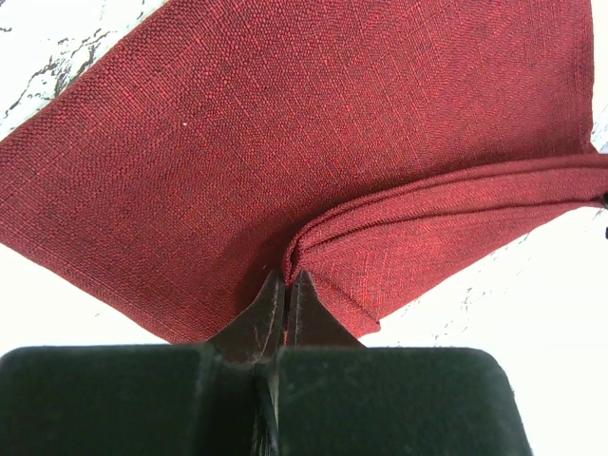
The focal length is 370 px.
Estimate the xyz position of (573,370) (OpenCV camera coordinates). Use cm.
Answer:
(31.0, 16.4, 42.8)

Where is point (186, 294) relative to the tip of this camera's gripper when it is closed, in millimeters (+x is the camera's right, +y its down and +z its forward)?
(-45, 8, 11)

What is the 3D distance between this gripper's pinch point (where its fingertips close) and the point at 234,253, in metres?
0.029

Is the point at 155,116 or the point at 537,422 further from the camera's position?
the point at 537,422

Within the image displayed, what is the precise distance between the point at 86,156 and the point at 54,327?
7.3cm

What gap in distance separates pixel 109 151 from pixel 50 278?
0.055 meters

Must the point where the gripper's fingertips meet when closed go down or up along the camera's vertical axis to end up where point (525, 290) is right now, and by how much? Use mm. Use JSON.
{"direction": "down", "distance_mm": 28}

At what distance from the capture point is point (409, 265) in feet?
0.615

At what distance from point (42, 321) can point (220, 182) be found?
0.290ft

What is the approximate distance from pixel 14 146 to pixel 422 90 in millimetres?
153

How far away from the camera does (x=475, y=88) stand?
0.568ft

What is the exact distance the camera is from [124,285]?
147 mm

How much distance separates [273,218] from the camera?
16.0 cm

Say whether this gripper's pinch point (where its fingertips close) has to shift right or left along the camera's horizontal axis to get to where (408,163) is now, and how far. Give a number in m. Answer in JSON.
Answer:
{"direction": "right", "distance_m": 0.054}

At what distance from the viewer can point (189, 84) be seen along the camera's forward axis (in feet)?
0.411

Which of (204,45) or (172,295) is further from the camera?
(172,295)

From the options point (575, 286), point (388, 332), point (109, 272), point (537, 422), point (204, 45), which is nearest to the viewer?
point (204, 45)

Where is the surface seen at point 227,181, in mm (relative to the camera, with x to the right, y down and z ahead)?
(-31, -19, 146)

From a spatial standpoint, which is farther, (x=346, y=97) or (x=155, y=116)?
(x=346, y=97)

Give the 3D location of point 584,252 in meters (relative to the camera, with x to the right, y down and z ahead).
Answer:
(0.229, 0.018, 0.303)

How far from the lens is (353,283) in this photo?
18.0 cm

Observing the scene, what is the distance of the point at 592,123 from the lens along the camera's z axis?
21.6 cm

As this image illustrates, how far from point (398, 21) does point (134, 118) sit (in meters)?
0.105

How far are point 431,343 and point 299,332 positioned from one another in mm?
211

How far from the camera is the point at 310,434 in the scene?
1.15 inches

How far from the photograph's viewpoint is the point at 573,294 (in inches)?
12.98

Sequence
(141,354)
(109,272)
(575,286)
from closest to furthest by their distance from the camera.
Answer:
(141,354)
(109,272)
(575,286)
